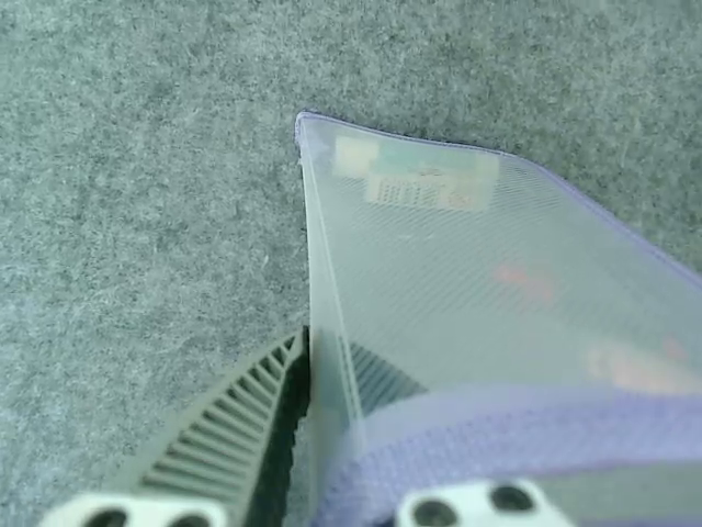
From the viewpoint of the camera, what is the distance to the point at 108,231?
22.3 centimetres

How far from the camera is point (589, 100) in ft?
0.823

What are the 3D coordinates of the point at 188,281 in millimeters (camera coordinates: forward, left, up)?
(232, 72, -10)

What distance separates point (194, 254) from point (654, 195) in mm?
237

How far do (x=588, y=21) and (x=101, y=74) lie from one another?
0.228m

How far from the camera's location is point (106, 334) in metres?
0.229

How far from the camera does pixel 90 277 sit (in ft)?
0.738

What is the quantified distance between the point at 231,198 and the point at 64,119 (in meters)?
0.076

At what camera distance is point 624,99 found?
0.252 metres

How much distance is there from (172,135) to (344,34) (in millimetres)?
90

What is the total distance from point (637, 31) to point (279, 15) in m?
0.177

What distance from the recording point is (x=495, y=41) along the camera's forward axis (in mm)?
241

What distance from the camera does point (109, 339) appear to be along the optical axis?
230mm

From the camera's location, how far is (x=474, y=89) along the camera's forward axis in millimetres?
243

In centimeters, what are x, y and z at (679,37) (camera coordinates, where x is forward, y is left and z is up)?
(25.2, -17.1, 11.2)

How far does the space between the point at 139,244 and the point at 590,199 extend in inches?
8.82

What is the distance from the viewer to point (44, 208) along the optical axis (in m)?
0.217

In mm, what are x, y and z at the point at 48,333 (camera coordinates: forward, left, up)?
(224, 131, -33)
